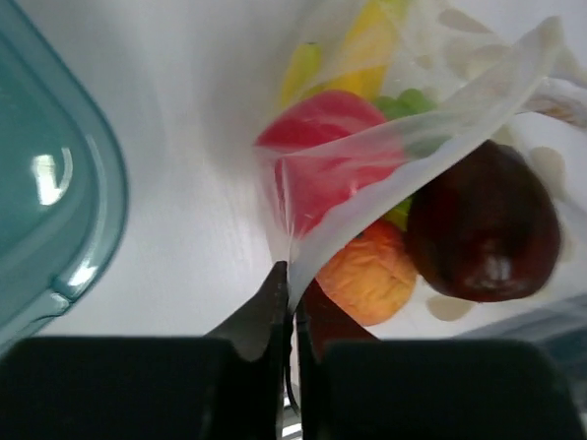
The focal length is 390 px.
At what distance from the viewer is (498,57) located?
333mm

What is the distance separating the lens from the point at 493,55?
1.089 feet

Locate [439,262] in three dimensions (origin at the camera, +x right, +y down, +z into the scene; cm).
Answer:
(7.9, 2.3, 20.6)

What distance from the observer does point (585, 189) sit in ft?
1.362

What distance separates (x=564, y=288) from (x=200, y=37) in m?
0.478

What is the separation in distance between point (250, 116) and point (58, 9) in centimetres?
13.3

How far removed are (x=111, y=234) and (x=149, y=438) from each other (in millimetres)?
191

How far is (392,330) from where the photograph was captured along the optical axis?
38.5 centimetres

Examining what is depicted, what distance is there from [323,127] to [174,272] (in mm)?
172

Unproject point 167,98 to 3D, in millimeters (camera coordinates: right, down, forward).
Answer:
(-86, -83, 265)

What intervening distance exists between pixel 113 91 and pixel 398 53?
21.4cm

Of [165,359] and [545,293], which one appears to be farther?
[545,293]

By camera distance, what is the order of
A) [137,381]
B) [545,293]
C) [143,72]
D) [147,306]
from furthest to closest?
[545,293] > [147,306] > [143,72] > [137,381]

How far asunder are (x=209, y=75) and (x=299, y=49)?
0.069 meters

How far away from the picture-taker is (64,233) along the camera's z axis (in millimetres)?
267

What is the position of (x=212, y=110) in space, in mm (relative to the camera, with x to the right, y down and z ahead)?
(-58, -78, 276)

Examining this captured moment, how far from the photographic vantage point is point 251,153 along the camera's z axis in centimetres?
29.2

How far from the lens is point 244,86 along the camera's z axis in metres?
0.278

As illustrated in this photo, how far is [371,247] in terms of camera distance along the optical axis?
22.8 centimetres

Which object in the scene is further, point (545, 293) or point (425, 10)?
point (545, 293)

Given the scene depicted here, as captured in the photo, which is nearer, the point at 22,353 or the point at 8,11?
the point at 22,353

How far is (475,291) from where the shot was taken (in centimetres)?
19.7

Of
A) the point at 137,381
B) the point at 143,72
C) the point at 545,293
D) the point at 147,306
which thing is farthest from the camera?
the point at 545,293
